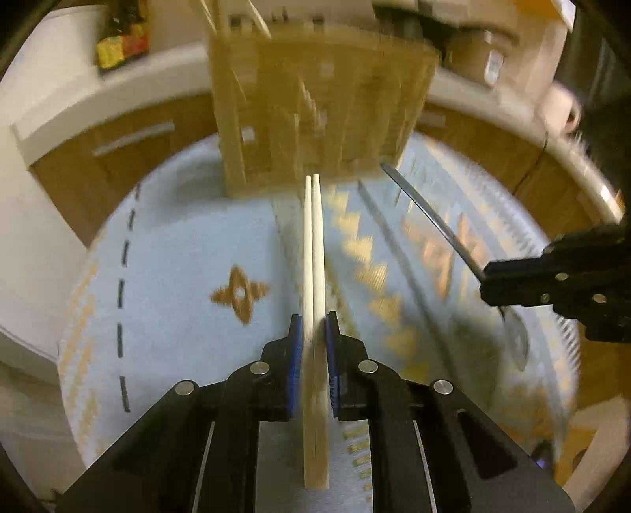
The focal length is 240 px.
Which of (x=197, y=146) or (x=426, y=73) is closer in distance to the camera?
(x=426, y=73)

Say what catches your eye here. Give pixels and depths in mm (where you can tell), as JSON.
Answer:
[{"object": "blue patterned cloth", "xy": [178, 257], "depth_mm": 174}, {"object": "metal spoon", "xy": [430, 213]}]

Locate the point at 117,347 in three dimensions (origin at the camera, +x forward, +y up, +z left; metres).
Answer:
(0.127, -0.063, 0.146)

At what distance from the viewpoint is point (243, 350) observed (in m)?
0.144

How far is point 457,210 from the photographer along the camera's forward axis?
0.242 m

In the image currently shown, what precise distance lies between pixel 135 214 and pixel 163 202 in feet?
0.110

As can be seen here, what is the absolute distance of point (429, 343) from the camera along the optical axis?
0.520 feet

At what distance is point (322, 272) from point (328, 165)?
0.378 feet

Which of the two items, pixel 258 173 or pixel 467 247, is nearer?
pixel 258 173

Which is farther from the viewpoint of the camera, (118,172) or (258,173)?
(118,172)

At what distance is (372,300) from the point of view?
173mm

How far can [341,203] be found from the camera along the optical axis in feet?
0.727

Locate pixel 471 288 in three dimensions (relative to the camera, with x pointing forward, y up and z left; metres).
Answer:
(0.188, -0.024, -0.143)

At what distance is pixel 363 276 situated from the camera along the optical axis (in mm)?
183

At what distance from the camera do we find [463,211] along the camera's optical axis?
24.3 cm

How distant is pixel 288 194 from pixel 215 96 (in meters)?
0.114

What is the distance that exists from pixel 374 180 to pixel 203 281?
7.63 inches

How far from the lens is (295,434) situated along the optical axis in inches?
4.68
